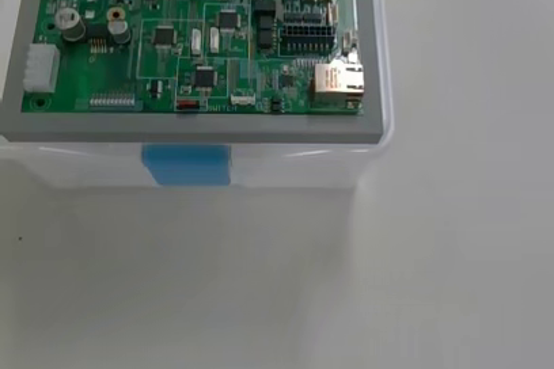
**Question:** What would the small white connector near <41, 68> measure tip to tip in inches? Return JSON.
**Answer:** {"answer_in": 1.0}

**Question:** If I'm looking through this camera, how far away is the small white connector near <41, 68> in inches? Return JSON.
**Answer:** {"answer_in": 10.3}

